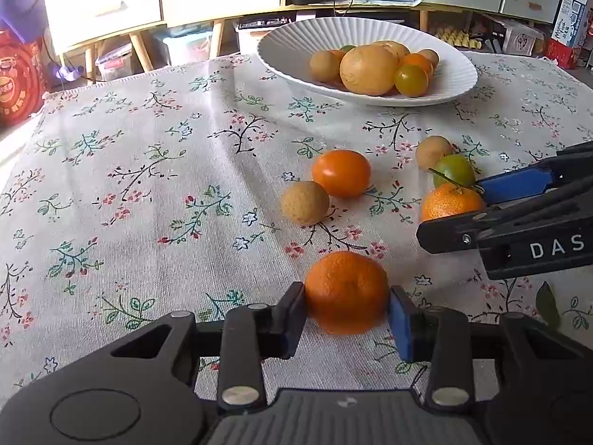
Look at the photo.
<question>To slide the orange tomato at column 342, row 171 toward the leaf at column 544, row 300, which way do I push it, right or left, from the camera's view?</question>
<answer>Right.</answer>
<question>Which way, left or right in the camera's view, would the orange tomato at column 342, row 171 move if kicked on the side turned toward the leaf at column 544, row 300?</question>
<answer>Left.</answer>
